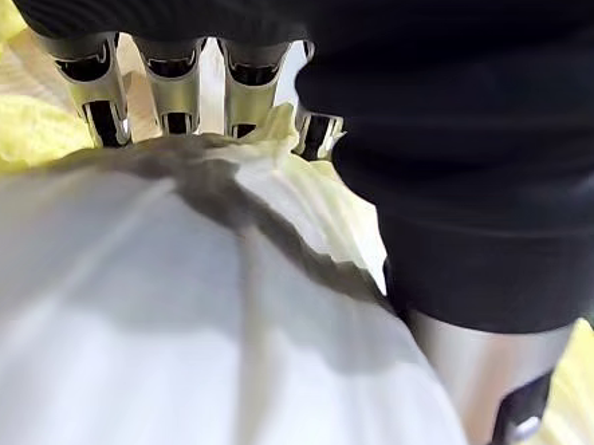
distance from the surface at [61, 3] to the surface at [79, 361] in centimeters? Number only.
6.7

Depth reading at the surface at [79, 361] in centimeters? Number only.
7.0

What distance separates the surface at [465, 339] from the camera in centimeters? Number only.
7.7

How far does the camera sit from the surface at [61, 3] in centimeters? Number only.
7.3

